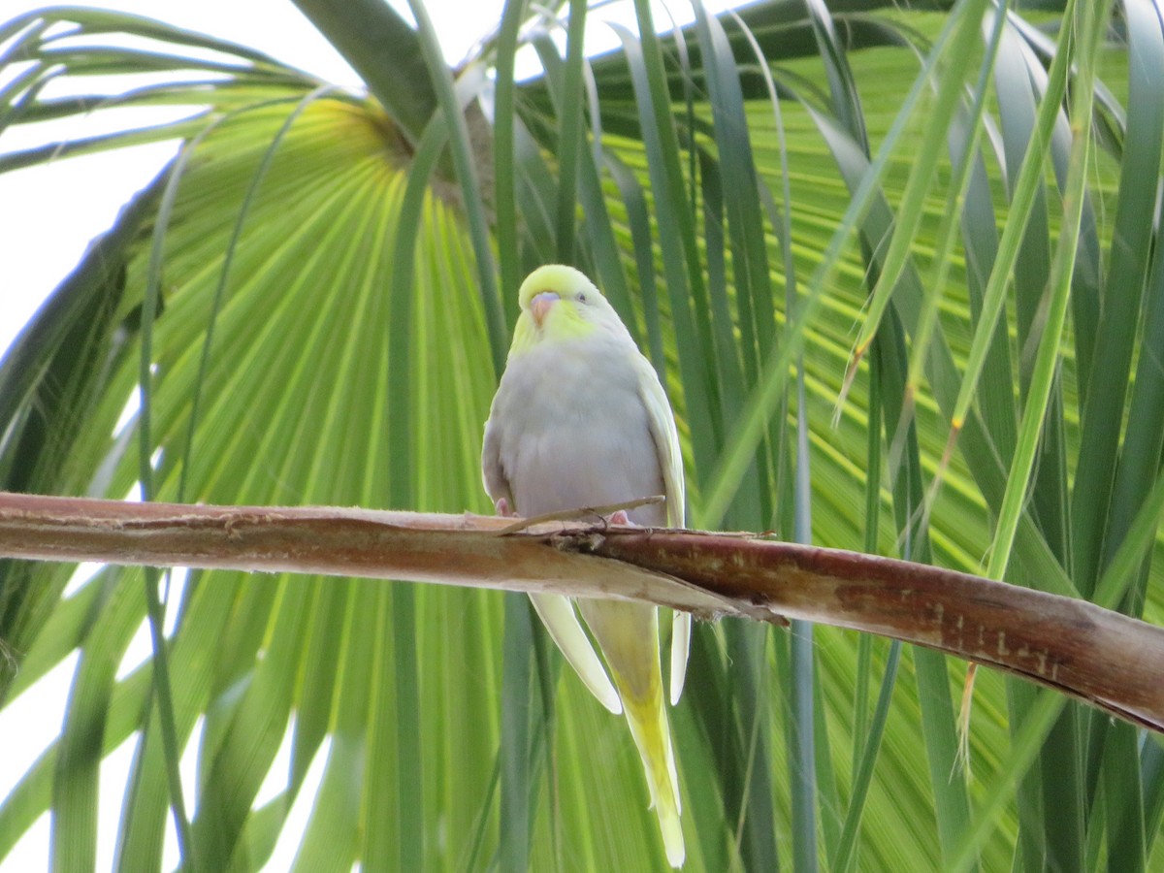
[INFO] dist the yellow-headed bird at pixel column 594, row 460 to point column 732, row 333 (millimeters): 112
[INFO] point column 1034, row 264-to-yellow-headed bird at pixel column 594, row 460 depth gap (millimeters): 138
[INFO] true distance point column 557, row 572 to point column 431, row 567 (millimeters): 24
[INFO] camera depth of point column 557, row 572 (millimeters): 304
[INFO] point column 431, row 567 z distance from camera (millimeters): 303
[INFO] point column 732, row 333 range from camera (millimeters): 336
